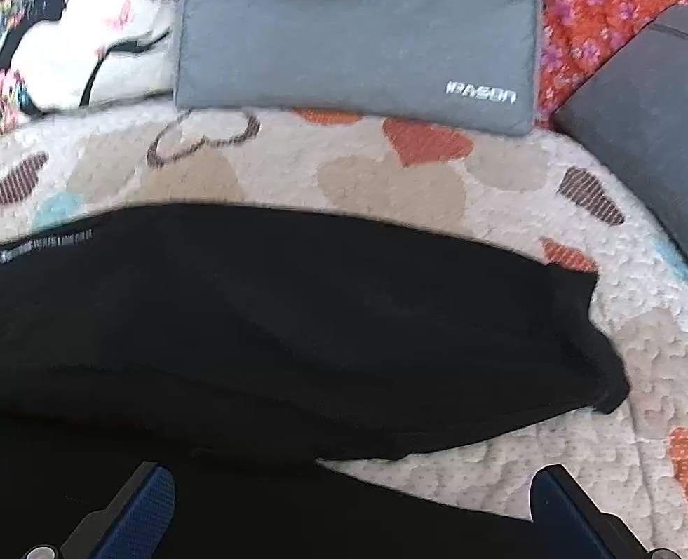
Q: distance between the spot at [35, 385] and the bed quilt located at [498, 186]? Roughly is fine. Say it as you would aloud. thirty-six centimetres
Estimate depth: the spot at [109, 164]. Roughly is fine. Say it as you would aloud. thirty-five centimetres
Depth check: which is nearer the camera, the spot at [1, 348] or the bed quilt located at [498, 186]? the spot at [1, 348]
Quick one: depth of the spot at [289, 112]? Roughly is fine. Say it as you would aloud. forty-one centimetres
